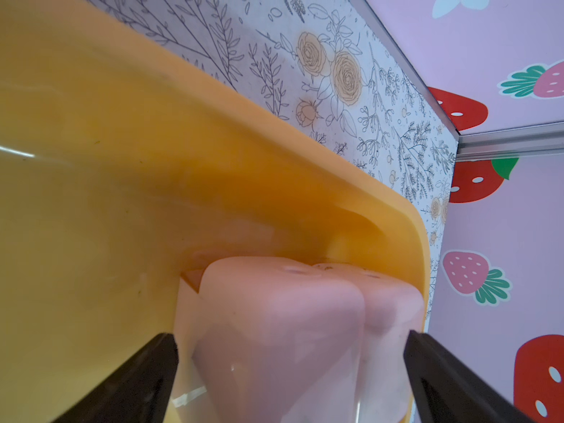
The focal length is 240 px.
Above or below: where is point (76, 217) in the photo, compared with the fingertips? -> In the photo, point (76, 217) is above the fingertips.
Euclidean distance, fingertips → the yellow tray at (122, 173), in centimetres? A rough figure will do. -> Close to 10 cm.
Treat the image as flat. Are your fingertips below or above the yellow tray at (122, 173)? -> In the image, the fingertips are below the yellow tray at (122, 173).
